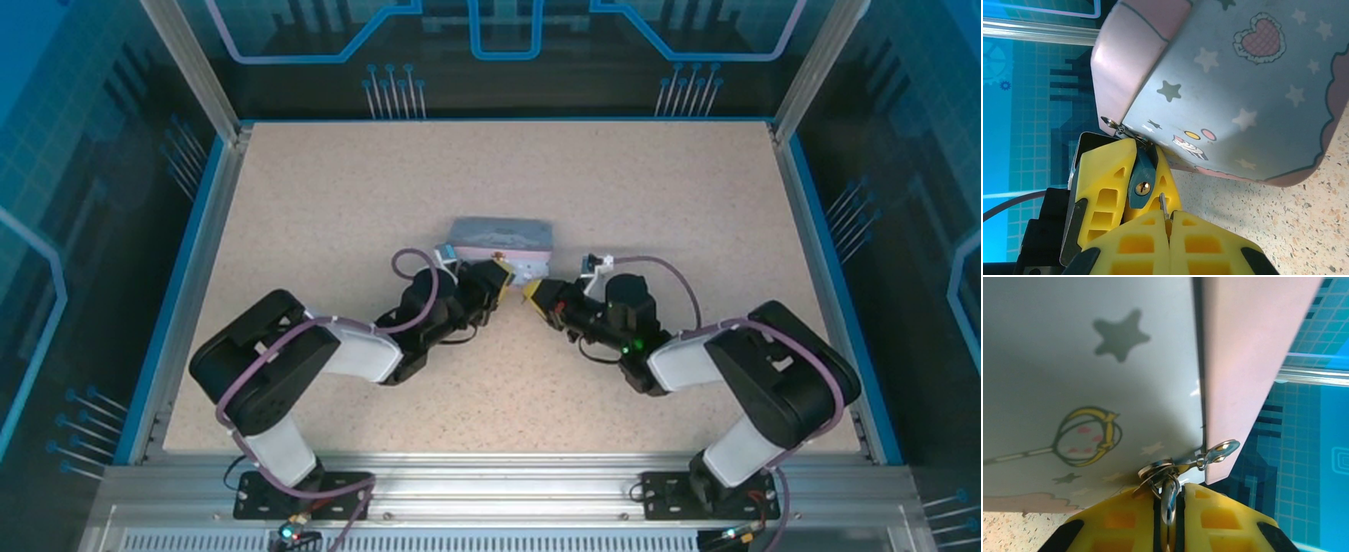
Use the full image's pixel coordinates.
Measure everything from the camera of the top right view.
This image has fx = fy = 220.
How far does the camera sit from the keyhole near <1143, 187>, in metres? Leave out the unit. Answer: 0.115
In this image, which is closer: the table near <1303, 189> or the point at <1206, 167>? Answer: point at <1206, 167>
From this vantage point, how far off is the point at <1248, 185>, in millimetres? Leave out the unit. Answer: 209
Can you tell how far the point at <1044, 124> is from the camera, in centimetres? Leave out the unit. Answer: 69.0
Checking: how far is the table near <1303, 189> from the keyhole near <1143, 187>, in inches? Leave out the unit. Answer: 4.3
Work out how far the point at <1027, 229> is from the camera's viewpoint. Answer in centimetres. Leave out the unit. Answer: 14.2
